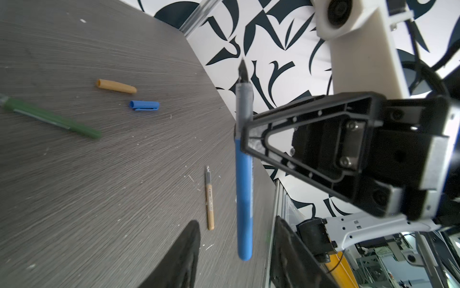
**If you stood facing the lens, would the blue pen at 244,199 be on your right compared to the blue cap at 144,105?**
no

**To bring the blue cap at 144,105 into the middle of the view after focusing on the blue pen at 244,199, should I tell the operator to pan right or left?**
left

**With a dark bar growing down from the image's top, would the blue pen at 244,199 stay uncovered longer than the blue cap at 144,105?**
yes

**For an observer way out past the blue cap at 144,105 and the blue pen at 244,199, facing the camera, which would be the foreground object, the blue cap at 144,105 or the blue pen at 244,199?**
the blue cap

